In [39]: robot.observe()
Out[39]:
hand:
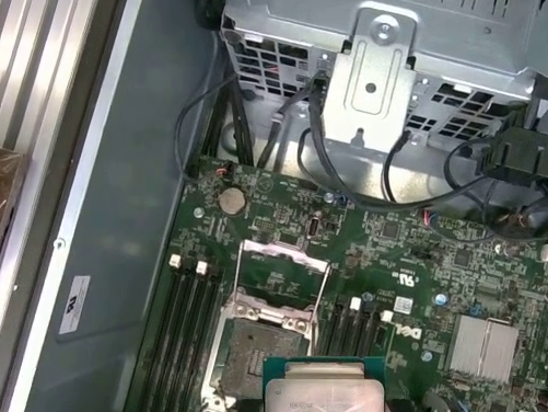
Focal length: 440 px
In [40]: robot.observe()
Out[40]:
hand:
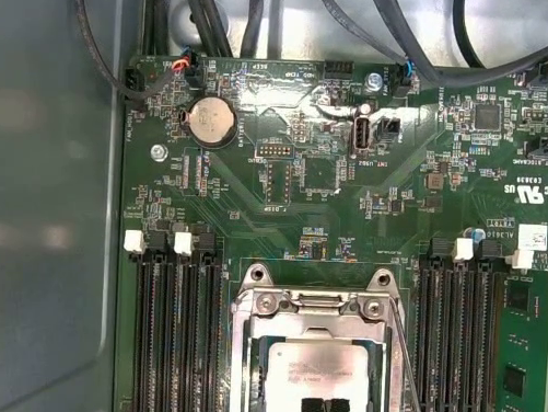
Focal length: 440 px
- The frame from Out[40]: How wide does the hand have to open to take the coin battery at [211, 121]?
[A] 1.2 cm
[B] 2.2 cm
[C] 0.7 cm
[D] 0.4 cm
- [B] 2.2 cm
